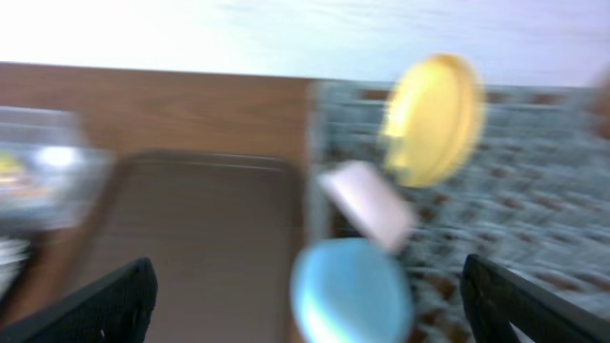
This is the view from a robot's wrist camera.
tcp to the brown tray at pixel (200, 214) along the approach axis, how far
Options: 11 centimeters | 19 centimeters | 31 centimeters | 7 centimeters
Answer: 31 centimeters
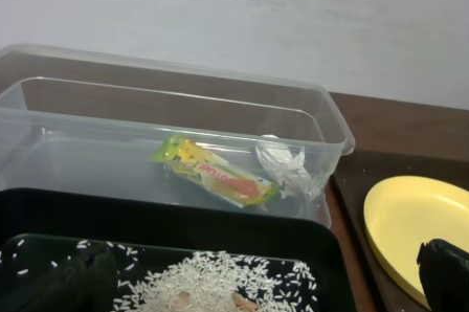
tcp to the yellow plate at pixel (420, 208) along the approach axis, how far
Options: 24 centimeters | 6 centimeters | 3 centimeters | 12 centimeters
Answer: 24 centimeters
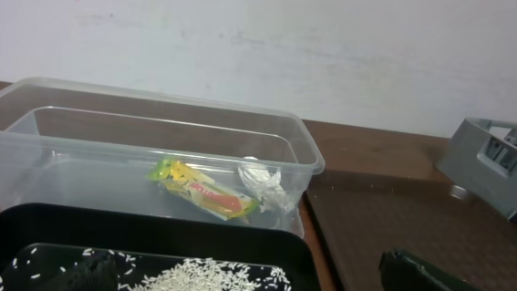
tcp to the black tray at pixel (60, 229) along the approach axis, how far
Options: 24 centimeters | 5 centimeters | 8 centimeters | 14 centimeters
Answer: 14 centimeters
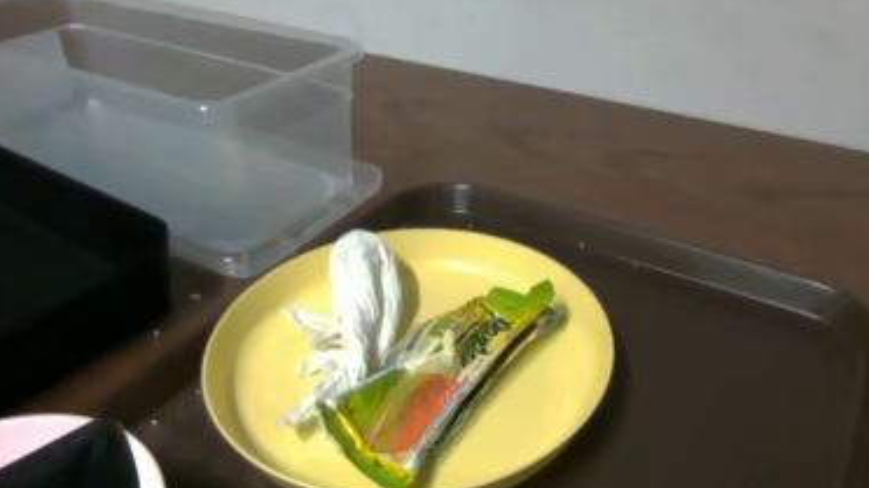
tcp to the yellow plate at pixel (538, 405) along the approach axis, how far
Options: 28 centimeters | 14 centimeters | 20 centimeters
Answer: 20 centimeters
